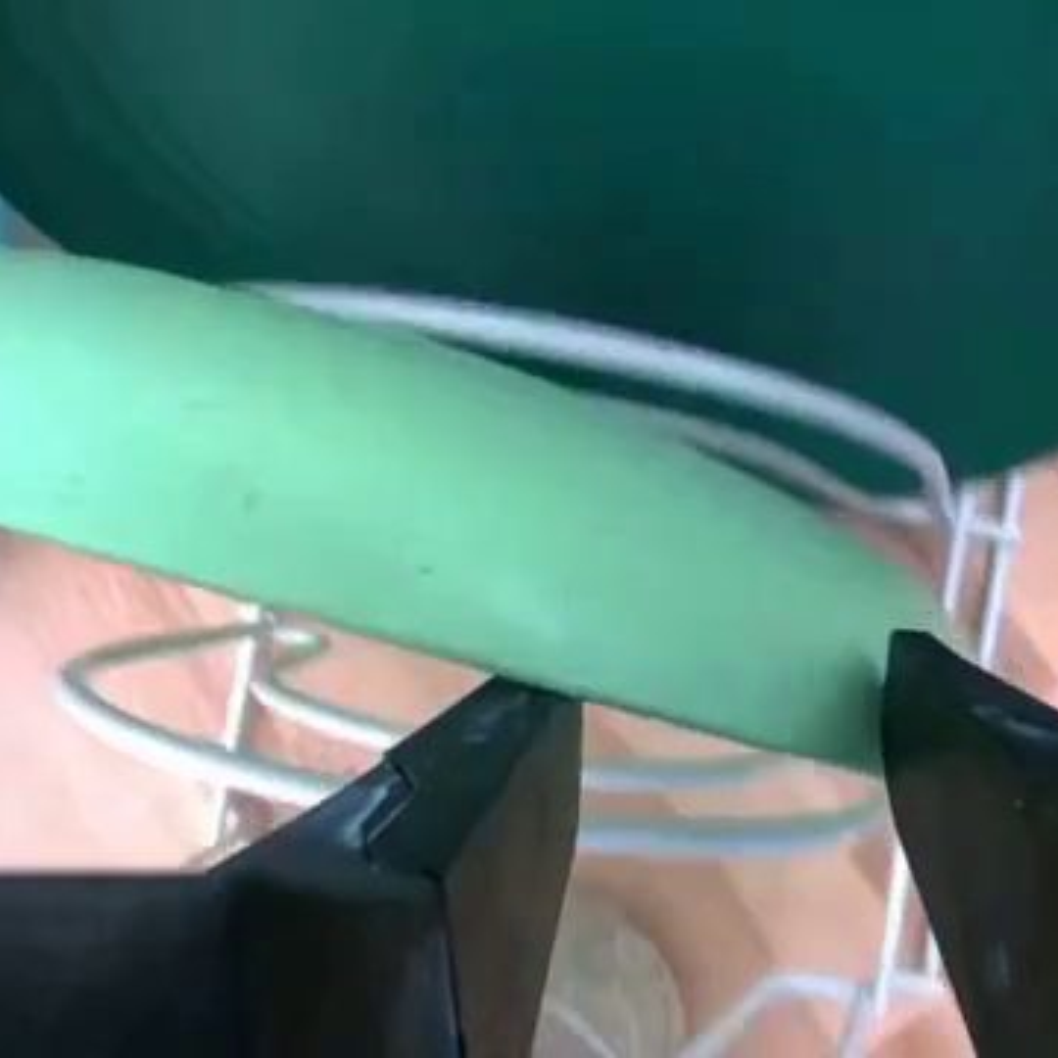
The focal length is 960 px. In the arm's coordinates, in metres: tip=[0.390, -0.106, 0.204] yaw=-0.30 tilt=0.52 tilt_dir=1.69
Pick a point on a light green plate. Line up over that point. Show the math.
Light green plate: pixel (318, 465)
Going straight down, the gripper lands at: (739, 689)
Offset right in the picture: about -0.031 m
Offset up in the picture: about 0.021 m
Picture right, in the arm's axes = (cos(yaw), sin(yaw)) = (cos(-0.30), sin(-0.30)) = (0.955, -0.296)
Picture up, in the arm's axes = (-sin(yaw), cos(yaw)) = (0.296, 0.955)
Move = offset right * picture right + offset up * picture up = -0.031 * (0.955, -0.296) + 0.021 * (0.296, 0.955) = (-0.023, 0.029) m
New position = tip + move = (0.390, -0.106) + (-0.023, 0.029) = (0.367, -0.077) m
Length of the move = sqrt((-0.023)^2 + 0.029^2) = 0.037 m
Lined up to begin with (within 0.02 m)? 0.037 >= 0.02, so no
